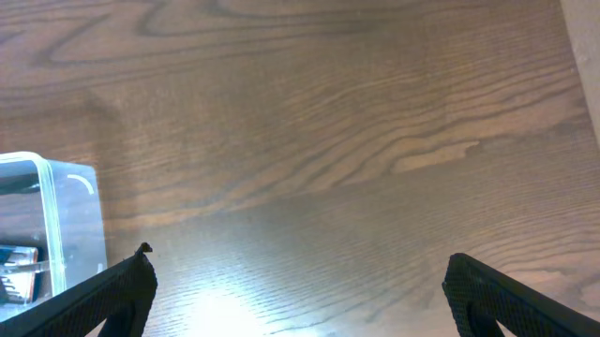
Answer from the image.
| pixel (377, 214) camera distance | 15.4 inches |
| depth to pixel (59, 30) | 15.6 inches |
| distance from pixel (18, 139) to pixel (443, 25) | 22.8 inches |
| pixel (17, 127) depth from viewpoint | 15.4 inches |
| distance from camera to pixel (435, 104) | 15.6 inches |
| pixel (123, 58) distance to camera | 15.6 inches |
